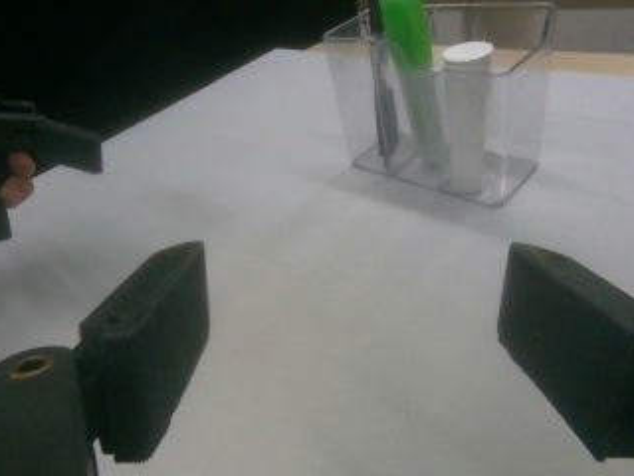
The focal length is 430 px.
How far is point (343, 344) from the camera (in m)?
0.218
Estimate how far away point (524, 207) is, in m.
0.265
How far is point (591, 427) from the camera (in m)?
0.072
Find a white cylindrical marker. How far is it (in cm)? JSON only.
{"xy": [468, 54], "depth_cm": 24.9}
